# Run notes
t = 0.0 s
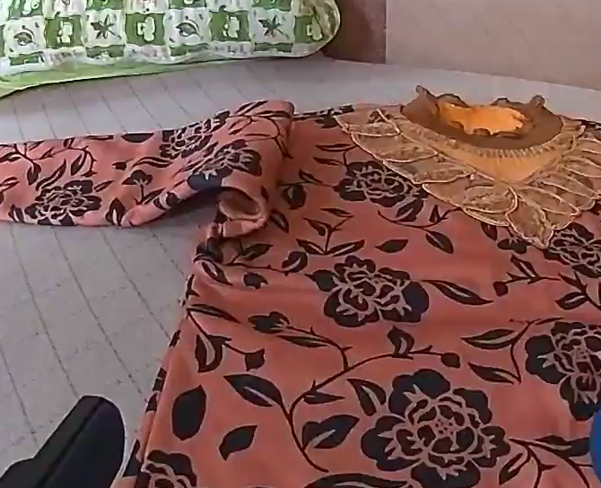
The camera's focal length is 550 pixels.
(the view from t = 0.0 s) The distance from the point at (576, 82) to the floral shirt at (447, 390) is fifty-nine centimetres.
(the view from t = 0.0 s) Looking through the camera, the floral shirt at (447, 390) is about twenty-eight centimetres away.
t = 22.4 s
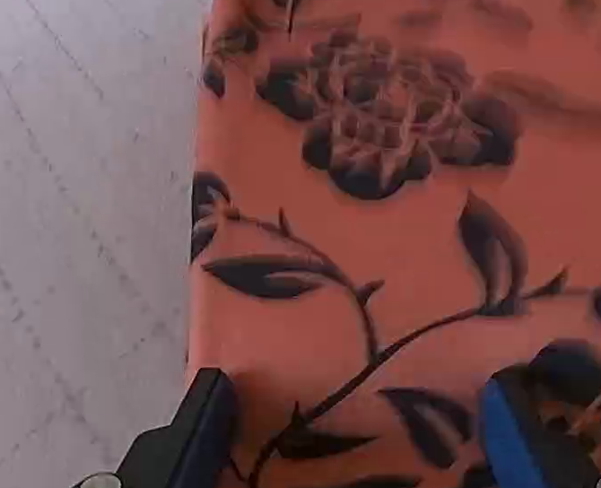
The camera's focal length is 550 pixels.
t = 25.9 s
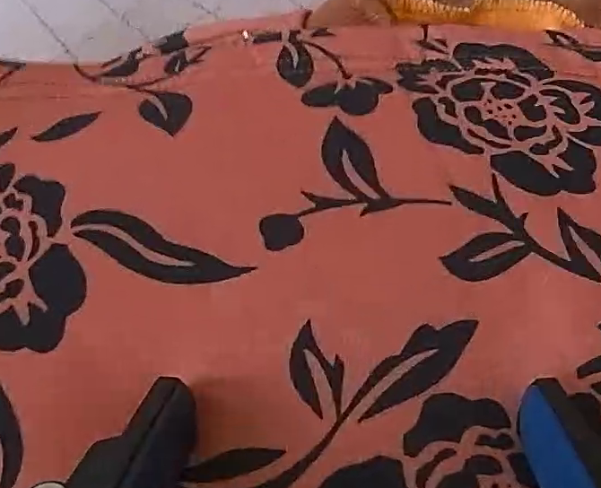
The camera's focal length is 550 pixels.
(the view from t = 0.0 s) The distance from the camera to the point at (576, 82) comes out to sixty-eight centimetres.
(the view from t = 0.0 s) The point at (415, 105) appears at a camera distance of fifty-four centimetres.
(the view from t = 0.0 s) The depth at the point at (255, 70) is sixty-five centimetres.
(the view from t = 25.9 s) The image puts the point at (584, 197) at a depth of fifteen centimetres.
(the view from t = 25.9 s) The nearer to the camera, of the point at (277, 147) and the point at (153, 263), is the point at (153, 263).
